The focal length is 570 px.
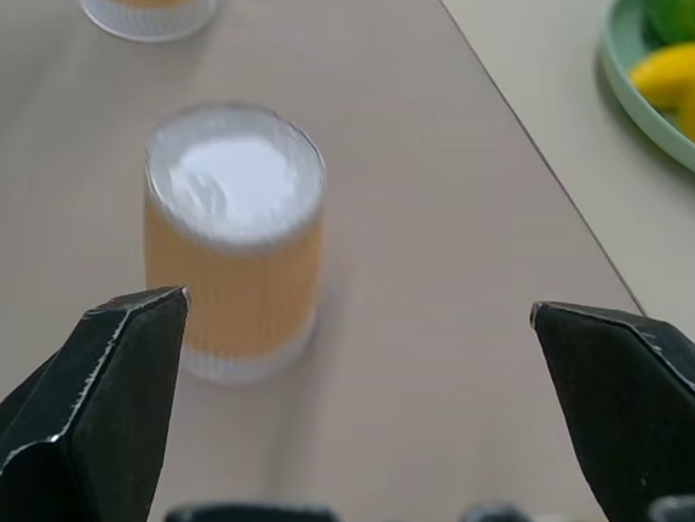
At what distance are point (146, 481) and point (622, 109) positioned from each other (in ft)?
1.27

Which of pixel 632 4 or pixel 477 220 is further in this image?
pixel 632 4

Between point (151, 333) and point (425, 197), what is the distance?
0.24 meters

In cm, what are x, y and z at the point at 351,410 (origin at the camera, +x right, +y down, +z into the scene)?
(0.2, 6.2, 23.1)

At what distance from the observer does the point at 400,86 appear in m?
0.35

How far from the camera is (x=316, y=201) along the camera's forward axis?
0.18 meters

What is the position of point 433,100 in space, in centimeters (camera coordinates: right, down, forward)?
(5.2, -9.7, 34.7)

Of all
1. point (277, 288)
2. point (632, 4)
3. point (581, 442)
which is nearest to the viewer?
point (581, 442)

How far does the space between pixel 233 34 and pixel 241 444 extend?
24.4 centimetres

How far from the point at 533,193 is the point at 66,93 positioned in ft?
0.84

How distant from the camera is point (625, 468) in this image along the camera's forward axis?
0.251 ft

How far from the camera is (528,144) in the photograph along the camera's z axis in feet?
1.12

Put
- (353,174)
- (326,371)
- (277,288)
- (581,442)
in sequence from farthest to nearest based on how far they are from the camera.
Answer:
(353,174) → (326,371) → (277,288) → (581,442)

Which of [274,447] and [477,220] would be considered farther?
[477,220]

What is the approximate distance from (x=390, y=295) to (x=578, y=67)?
24.0 cm

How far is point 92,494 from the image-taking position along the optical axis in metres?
0.06

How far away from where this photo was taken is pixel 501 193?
0.32 meters

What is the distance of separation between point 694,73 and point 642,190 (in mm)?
69

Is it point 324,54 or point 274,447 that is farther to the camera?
point 324,54

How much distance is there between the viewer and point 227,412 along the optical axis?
21.9 centimetres

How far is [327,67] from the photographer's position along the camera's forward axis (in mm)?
342

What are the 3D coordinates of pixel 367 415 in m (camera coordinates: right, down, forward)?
(0.008, 0.064, 0.231)

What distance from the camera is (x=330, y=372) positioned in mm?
238
